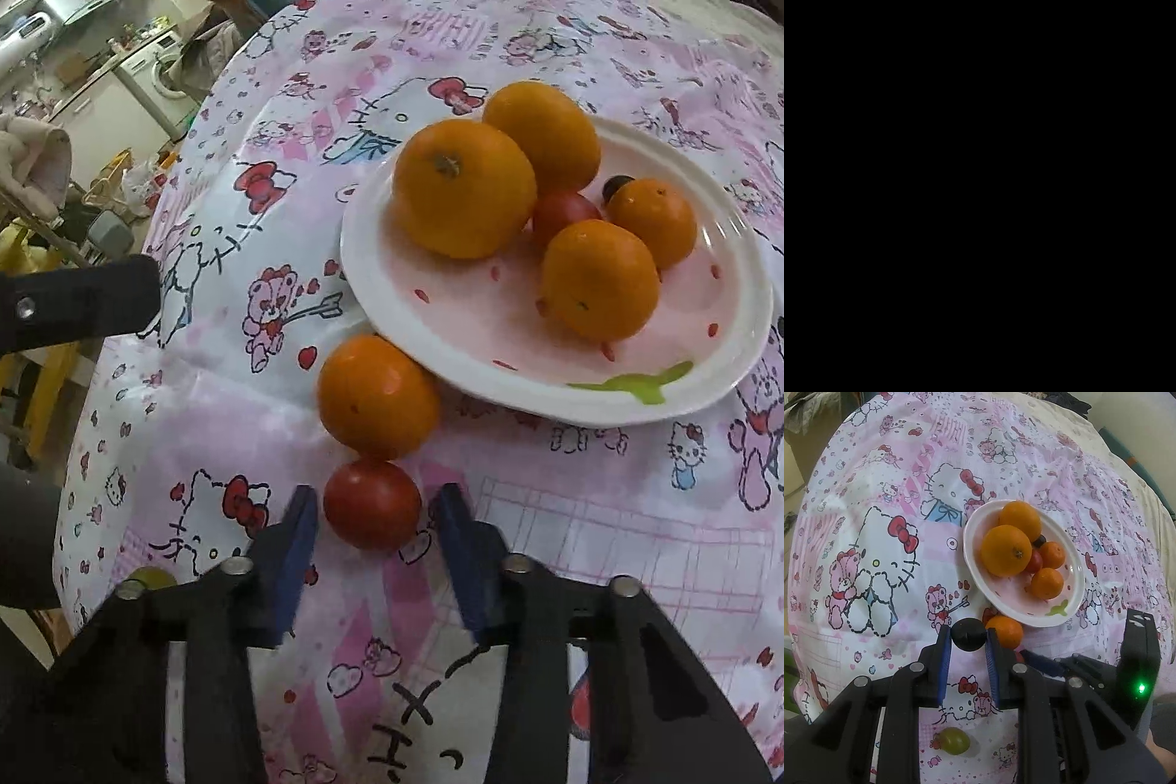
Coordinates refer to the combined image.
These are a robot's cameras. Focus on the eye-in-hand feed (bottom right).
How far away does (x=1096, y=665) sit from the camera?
16.6cm

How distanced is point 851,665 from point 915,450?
1.050 feet

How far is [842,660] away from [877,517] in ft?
0.504

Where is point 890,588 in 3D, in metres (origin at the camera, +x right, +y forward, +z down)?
(-0.087, 0.165, 0.001)

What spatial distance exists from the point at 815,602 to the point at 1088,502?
1.842 ft

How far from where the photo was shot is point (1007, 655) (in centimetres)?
8.7

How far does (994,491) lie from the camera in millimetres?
274

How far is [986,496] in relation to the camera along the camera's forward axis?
0.267m

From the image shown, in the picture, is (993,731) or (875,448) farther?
(875,448)

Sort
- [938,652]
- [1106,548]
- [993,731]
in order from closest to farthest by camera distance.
[938,652]
[993,731]
[1106,548]

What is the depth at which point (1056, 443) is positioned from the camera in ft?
1.540

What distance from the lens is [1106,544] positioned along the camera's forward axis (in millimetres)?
352

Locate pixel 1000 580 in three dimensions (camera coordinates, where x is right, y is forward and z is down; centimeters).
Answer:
(2.6, 23.7, -1.0)

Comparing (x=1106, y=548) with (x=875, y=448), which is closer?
(x=875, y=448)

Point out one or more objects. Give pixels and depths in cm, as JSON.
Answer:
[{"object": "dark grape", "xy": [968, 635], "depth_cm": 10.9}, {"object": "plate", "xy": [1026, 615], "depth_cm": 21.4}, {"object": "tablecloth", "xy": [875, 482], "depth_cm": 18.3}]

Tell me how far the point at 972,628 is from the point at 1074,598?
199mm

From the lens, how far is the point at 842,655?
12.9 cm

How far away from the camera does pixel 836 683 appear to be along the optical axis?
0.118 m
